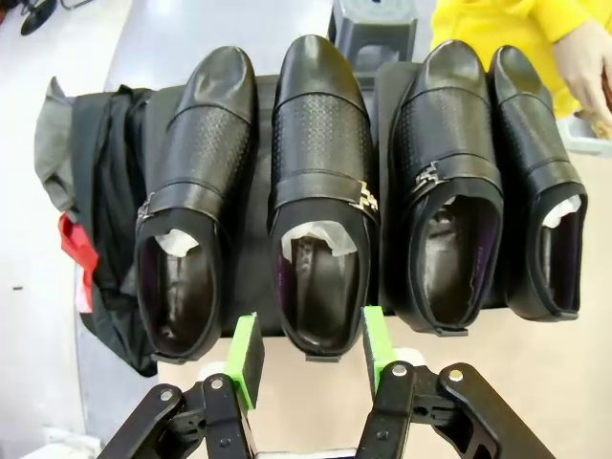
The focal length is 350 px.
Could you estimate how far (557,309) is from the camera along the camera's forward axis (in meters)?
0.24

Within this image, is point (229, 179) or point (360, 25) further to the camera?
point (360, 25)

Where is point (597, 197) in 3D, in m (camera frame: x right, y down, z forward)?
(0.448, -0.059, 0.407)

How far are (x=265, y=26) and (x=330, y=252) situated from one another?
1.63 meters

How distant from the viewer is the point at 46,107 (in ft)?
1.87

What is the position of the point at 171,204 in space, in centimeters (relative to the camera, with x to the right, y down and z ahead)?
(-9.6, -2.2, 22.9)

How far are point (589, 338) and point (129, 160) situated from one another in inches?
34.56

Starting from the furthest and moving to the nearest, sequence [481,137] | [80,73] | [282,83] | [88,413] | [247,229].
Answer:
[80,73], [88,413], [247,229], [282,83], [481,137]

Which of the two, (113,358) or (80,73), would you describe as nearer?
(113,358)

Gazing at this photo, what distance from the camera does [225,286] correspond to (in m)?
0.27

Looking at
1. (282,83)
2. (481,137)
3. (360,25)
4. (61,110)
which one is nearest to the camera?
(481,137)

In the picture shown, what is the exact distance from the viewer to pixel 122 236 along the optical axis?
0.71 meters

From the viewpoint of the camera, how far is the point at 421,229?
24.6 cm

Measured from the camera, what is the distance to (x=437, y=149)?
0.828 feet

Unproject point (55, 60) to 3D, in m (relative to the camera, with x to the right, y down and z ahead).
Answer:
(-1.550, -1.066, 1.516)

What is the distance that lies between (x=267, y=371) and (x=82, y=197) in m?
0.57

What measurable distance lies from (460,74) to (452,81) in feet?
0.04

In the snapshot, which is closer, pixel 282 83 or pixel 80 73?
pixel 282 83

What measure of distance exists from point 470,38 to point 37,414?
2.18 meters

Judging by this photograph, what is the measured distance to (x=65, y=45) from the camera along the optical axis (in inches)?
60.24

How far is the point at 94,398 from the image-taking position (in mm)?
1204

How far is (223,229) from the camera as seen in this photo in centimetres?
24.6

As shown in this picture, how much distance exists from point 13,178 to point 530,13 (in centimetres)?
221.7
